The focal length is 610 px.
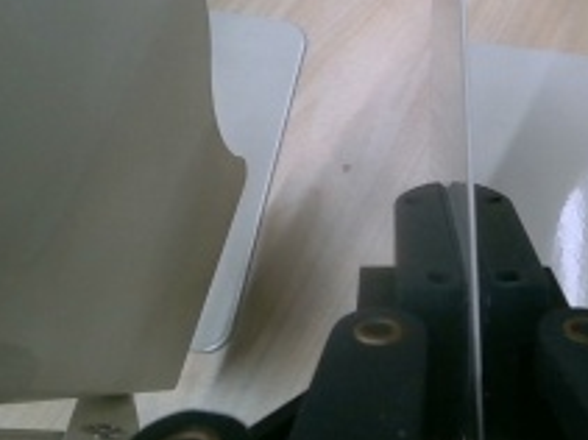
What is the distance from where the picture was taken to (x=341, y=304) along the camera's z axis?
0.23 m

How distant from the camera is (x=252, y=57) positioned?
25.3 centimetres

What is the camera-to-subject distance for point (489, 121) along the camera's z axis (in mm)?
231

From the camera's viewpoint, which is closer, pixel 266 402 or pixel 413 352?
pixel 413 352

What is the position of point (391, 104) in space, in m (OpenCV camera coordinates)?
(0.040, -0.047, 0.239)

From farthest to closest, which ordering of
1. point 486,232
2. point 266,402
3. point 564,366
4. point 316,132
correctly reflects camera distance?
1. point 316,132
2. point 266,402
3. point 486,232
4. point 564,366

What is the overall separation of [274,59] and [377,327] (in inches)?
7.64

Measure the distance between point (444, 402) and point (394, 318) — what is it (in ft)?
0.04

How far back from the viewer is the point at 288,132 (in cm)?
24.3

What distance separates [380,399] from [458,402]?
0.02 meters

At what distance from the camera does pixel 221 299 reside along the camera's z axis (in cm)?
23.2

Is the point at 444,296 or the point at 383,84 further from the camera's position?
the point at 383,84

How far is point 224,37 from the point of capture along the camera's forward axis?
0.26 m

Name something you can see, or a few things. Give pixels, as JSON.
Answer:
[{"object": "thin grey metal plate", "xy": [455, 71]}, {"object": "curved grey sheet", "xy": [37, 182]}]

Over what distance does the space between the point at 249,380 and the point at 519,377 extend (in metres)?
0.16

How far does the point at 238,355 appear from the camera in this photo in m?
0.23

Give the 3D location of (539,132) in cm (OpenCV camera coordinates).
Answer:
(9.7, -3.5, 22.7)

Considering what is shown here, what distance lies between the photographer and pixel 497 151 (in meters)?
0.23
